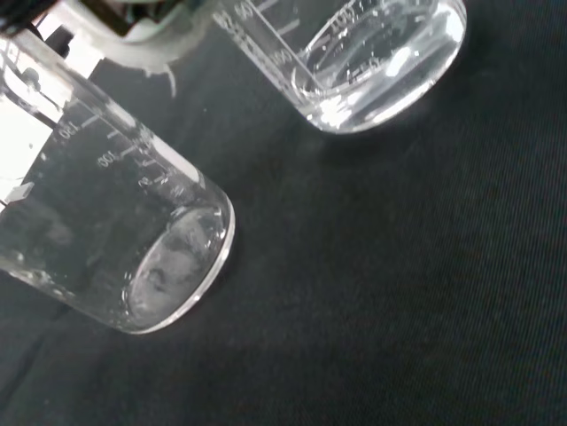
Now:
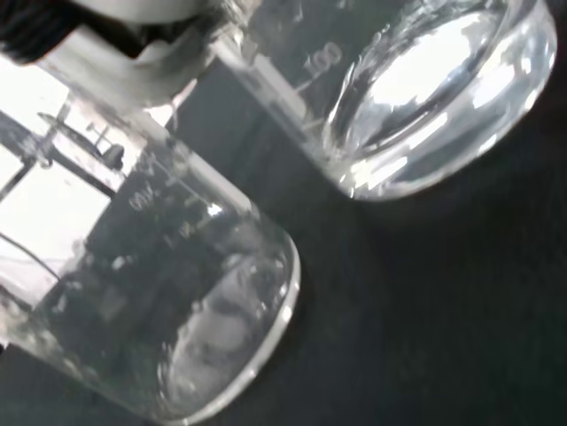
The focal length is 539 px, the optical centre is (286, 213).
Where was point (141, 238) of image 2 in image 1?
[109, 193]
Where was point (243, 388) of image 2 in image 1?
[189, 308]
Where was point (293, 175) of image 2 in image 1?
[234, 130]
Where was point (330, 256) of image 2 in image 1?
[260, 208]
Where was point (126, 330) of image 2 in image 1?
[97, 265]
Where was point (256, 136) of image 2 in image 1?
[201, 84]
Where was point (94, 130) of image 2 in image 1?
moved
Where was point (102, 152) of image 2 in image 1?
moved
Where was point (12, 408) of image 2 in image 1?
out of view
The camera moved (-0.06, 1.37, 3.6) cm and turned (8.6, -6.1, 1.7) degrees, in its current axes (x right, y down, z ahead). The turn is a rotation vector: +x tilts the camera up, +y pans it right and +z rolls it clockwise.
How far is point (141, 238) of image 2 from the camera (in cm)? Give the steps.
Same point in image 1: (109, 193)
Lens distortion: small
Without the rotation = (109, 193) rotated by (-8.6, 6.1, -1.7) degrees = (171, 278)
Parallax in y = 278 - 238 = 40 px
Pixels from centre = 278 - 213 = 65 px
Depth = (focal length * move down - pixels from centre * move ahead) / parallax = (539 * 1.37 - 65 * 3.6) / 40 = (738.43 - 234) / 40 = 504.43 / 40 = 12.6 cm
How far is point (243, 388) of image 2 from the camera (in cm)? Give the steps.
Same point in image 1: (189, 308)
Lens distortion: small
Without the rotation = (189, 308) rotated by (-8.6, 6.1, -1.7) degrees = (249, 395)
Parallax in y = 395 - 388 = 7 px, too small to triangulate
Depth by eye ≈ 13.2 cm
